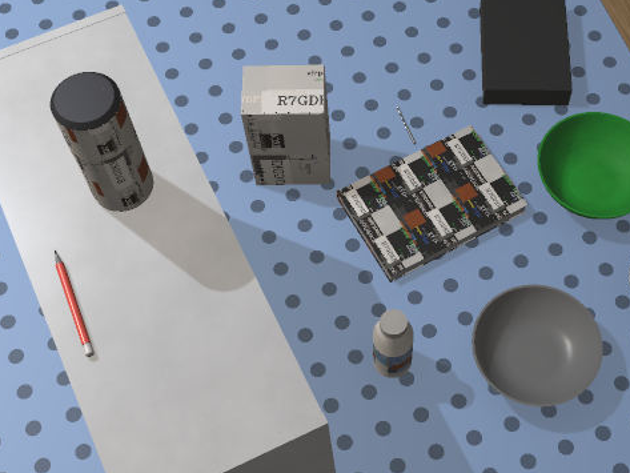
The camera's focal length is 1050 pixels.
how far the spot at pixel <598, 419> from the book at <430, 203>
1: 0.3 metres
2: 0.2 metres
1

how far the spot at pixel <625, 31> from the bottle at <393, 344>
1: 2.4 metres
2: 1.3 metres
2

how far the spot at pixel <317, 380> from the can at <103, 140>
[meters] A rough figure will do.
0.5 metres

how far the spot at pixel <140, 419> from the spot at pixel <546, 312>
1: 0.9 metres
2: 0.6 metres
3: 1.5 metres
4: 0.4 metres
2

